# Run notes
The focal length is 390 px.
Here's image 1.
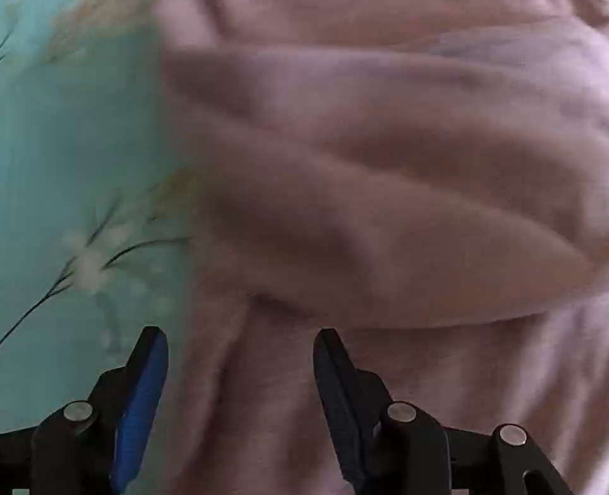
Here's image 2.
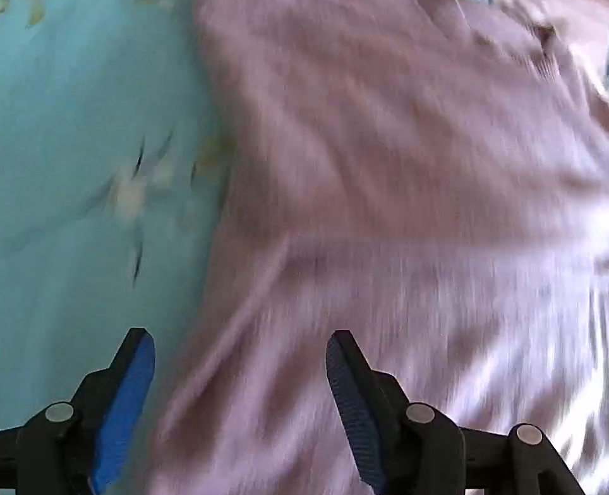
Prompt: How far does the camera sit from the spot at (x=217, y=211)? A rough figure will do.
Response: 178 mm

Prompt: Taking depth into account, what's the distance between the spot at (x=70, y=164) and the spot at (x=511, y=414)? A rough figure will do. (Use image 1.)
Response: 265 mm

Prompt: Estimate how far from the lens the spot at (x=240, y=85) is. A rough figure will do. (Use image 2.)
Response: 182 mm

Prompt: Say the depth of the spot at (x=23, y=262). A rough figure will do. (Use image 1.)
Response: 167 mm

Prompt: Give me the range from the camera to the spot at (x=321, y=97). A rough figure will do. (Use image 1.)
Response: 182 mm

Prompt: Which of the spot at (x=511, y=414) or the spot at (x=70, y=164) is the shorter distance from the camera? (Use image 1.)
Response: The spot at (x=511, y=414)

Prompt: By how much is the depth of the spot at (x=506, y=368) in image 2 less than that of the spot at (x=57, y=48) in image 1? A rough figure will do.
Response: 28 mm

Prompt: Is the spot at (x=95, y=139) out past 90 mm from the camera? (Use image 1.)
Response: Yes

